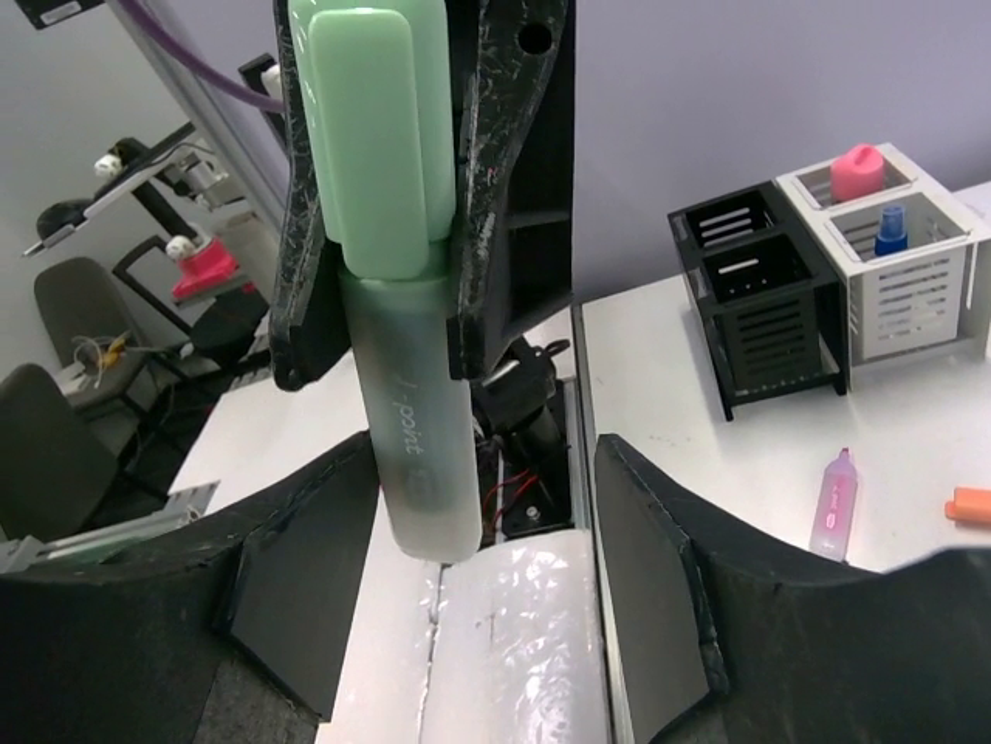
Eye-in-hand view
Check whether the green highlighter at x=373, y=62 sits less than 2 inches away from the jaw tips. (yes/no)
No.
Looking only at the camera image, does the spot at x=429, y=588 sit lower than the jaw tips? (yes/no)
Yes.
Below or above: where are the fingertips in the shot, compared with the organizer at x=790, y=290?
Below.
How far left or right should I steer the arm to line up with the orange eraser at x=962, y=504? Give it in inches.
12.7 inches right.
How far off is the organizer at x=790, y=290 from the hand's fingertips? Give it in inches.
16.2 inches.
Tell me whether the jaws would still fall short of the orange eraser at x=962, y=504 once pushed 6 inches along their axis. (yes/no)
No.
